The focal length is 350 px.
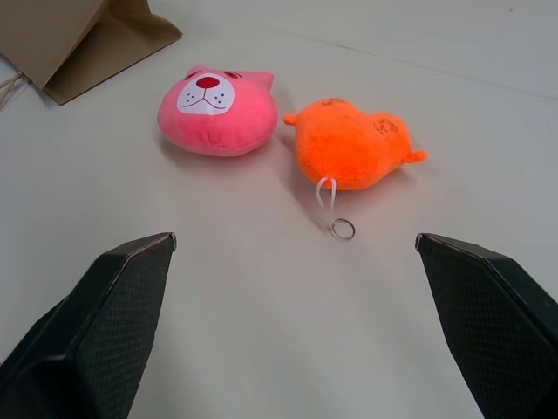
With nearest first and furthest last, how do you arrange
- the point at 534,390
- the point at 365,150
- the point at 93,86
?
1. the point at 534,390
2. the point at 365,150
3. the point at 93,86

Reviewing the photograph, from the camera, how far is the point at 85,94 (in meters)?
0.35

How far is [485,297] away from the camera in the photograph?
70 millimetres

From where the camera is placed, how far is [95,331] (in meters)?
0.06

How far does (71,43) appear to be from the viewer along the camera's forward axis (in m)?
0.31

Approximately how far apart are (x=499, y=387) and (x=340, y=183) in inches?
6.97

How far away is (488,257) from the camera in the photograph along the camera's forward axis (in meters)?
0.07

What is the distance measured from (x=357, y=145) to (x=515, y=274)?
17.2 cm

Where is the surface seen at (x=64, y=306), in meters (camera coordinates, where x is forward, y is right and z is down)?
(0.061, -0.038, 0.018)

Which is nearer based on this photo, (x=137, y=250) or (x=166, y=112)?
(x=137, y=250)

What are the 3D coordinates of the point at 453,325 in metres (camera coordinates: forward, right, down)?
(0.082, 0.042, 0.028)

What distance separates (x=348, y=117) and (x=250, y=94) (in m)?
0.08

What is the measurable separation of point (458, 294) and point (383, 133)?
0.578 ft

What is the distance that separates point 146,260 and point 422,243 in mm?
77

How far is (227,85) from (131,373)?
0.23 m

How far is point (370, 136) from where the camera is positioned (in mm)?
233

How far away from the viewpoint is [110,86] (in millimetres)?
362

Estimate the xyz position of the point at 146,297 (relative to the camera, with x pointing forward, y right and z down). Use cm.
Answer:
(8.0, -3.0, 2.1)

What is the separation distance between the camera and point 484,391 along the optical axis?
0.230 ft

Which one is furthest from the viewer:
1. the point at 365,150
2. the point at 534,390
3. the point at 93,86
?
the point at 93,86

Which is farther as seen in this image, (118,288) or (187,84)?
(187,84)

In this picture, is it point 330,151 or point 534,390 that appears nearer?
point 534,390

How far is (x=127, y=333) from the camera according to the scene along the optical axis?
0.07 metres
